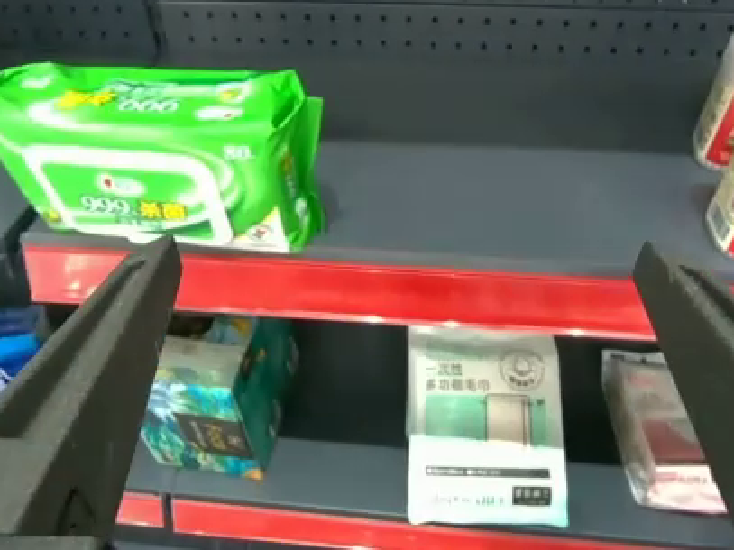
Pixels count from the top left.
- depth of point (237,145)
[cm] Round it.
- 32cm
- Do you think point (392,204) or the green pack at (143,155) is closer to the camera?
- The green pack at (143,155)
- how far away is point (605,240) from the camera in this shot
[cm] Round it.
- 39cm
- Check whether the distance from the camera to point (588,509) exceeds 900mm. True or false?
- False
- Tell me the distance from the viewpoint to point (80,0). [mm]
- 579mm
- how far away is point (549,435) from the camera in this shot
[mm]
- 651mm
